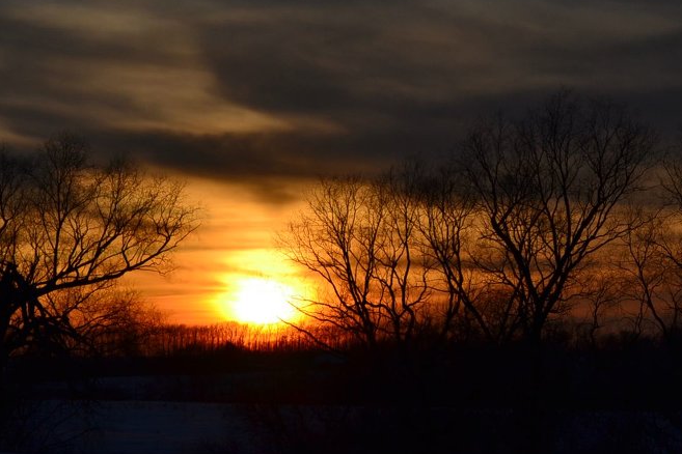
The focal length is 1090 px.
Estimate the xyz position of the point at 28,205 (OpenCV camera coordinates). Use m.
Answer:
(-11.47, -0.76, 39.47)

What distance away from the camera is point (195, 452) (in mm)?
38107

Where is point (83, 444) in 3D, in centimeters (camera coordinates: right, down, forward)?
(-881, 744, 3729)

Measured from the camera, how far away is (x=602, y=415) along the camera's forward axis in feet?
130

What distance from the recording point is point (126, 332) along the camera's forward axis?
37695mm

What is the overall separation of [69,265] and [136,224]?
9.67ft

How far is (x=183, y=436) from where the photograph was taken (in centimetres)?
4388

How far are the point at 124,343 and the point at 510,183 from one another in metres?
15.3

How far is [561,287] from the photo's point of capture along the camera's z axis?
39.0 m

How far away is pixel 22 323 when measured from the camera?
3586 centimetres

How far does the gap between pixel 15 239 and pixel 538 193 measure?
19.1 meters

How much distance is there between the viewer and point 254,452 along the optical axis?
40.1 meters

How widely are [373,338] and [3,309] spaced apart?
13357 millimetres

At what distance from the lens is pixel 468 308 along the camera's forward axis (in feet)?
132

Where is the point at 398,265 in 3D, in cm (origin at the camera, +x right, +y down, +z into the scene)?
(211, 144, 4133)

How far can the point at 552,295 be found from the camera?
39.0m

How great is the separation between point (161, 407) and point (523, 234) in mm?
26594

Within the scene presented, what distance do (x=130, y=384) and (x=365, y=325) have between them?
3432 centimetres
